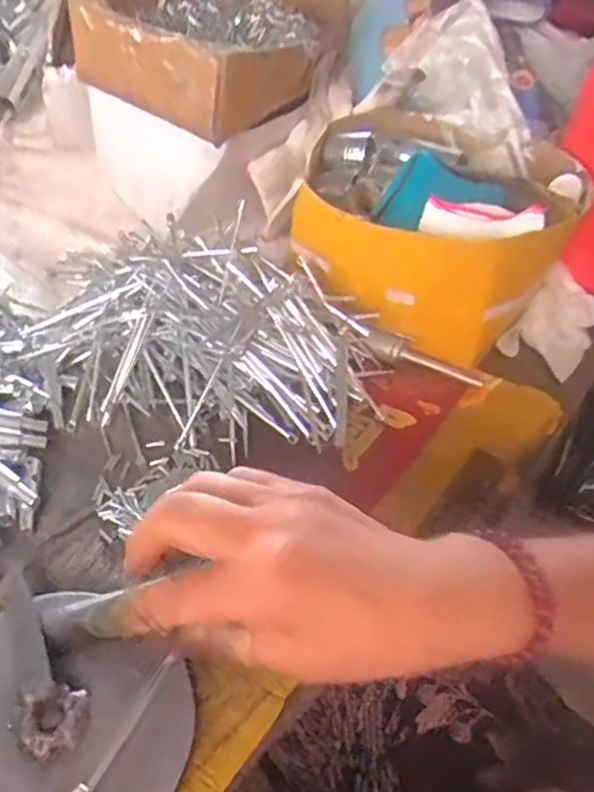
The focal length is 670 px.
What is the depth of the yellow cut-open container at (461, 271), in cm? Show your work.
Edges: (299, 187), (543, 278)
True size ≈ 18.1 cm
Size in pixels = √((543 - 299)² + (278 - 187)²) = 260 px
Distance = focal length × true size / size in pixels = 670 × 18.1 / 260 = 46.6 cm
